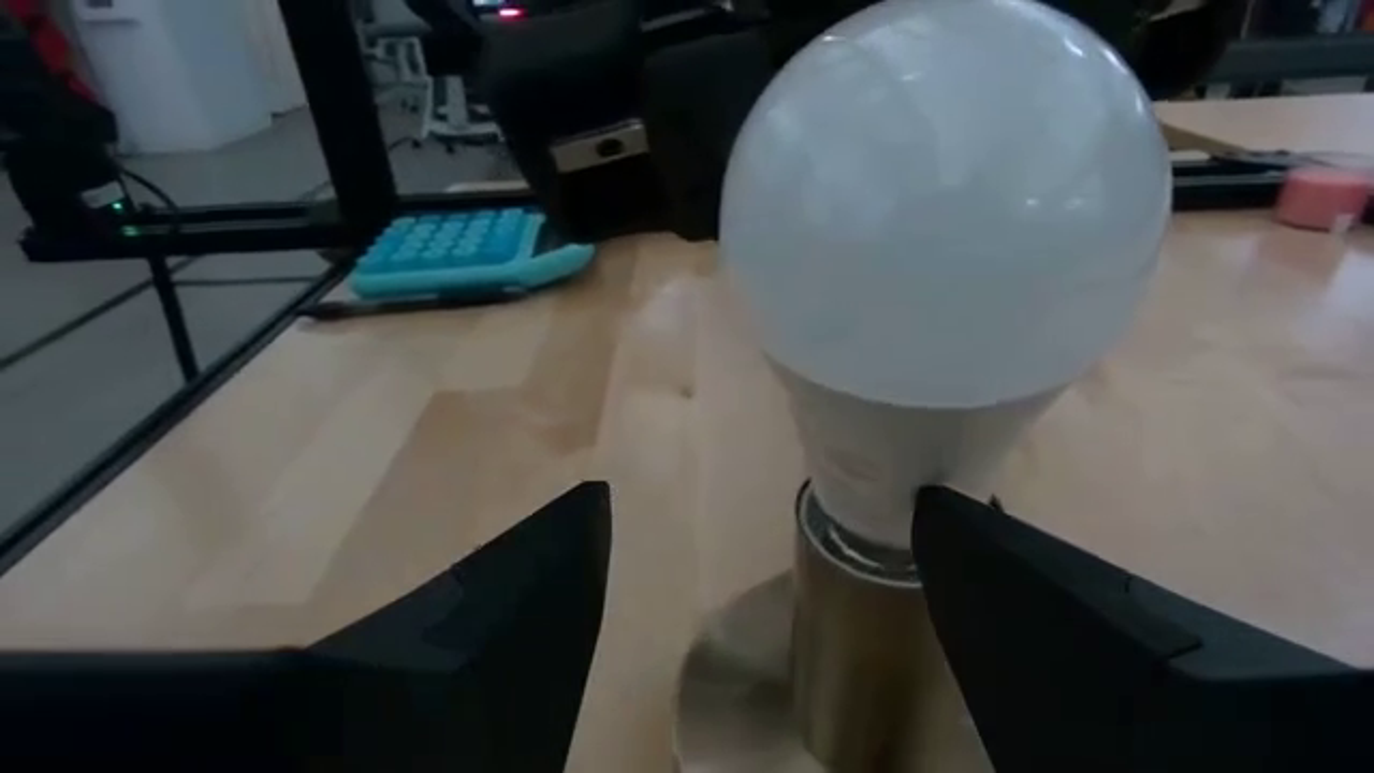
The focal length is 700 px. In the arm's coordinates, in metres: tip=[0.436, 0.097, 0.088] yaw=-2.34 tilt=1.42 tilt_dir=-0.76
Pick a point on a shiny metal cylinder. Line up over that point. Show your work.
Shiny metal cylinder: at (870, 733)
Spot straight below the gripper: (760, 507)
Error right in the picture ≈ 0.026 m
Error up in the picture ≈ 0.016 m (measured parallel to the ground, though from here the point appears below the landing spot)
Picture right, in the arm's axes = (cos(yaw), sin(yaw)) = (cos(-2.34), sin(-2.34)) = (-0.696, -0.718)
Picture up, in the arm's axes = (-sin(yaw), cos(yaw)) = (0.718, -0.696)
Move = error right * picture right + error up * picture up = 0.026 * (-0.696, -0.718) + 0.016 * (0.718, -0.696) = (-0.007, -0.030) m
Target = tip + move = (0.436, 0.097) + (-0.007, -0.030) = (0.429, 0.067) m
Distance to move = sqrt((-0.007)^2 + (-0.030)^2) = 0.031 m
Lined up already (within 0.02 m)? 0.031 >= 0.02, so no
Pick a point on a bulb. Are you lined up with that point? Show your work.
Bulb: at (947, 194)
Spot straight below the gripper: (760, 507)
Error right in the picture ≈ 0.023 m
Error up in the picture ≈ -0.005 m (measured parallel to the ground, though from here the point appears above the landing spot)
Picture right, in the arm's axes = (cos(yaw), sin(yaw)) = (cos(-2.34), sin(-2.34)) = (-0.696, -0.718)
Picture up, in the arm's axes = (-sin(yaw), cos(yaw)) = (0.718, -0.696)
Move = error right * picture right + error up * picture up = 0.023 * (-0.696, -0.718) + (-0.005) * (0.718, -0.696) = (-0.020, -0.013) m
Target = tip + move = (0.436, 0.097) + (-0.020, -0.013) = (0.416, 0.084) m
Distance to move = sqrt((-0.020)^2 + (-0.013)^2) = 0.024 m
Lined up (within 0.02 m)? 0.024 >= 0.02, so no
